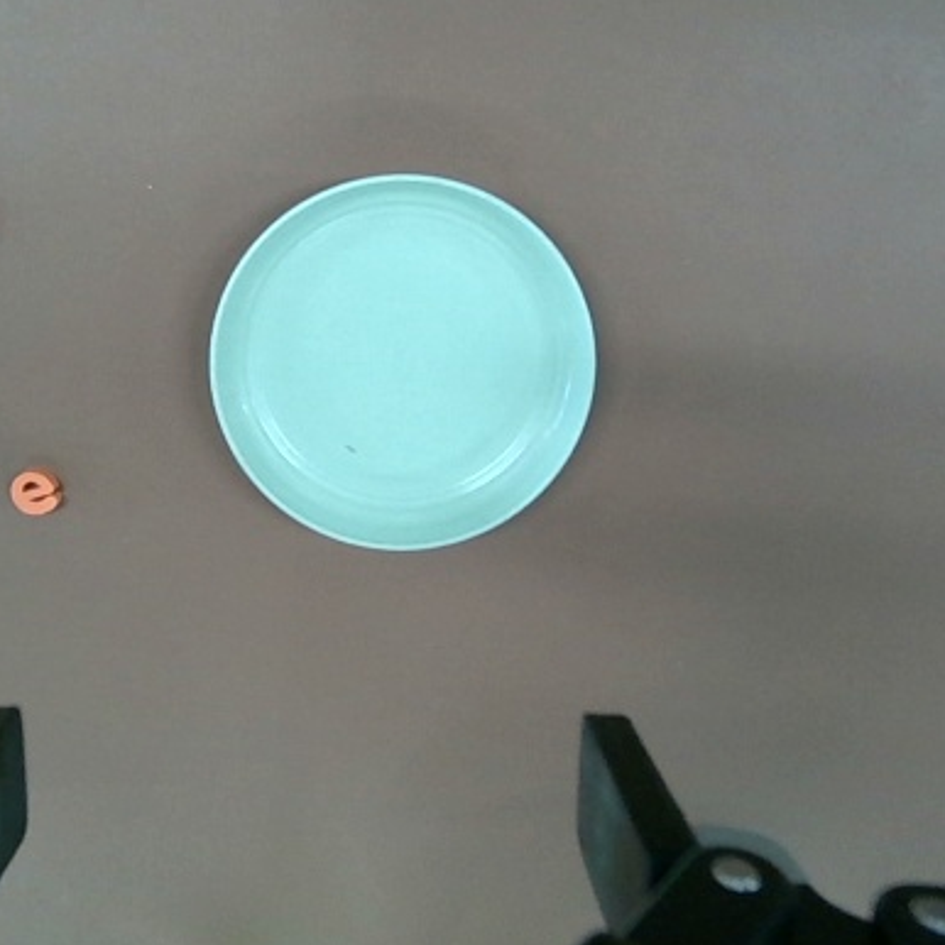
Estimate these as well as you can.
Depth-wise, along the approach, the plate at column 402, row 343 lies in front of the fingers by 13.7 in.
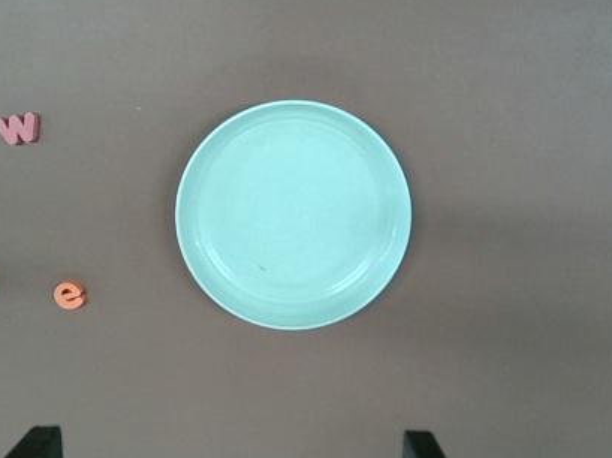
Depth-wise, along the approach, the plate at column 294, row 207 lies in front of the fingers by 13.7 in.
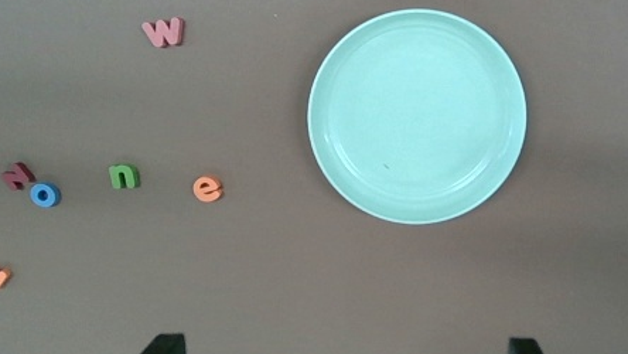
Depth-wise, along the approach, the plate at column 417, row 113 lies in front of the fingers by 14.2 in.
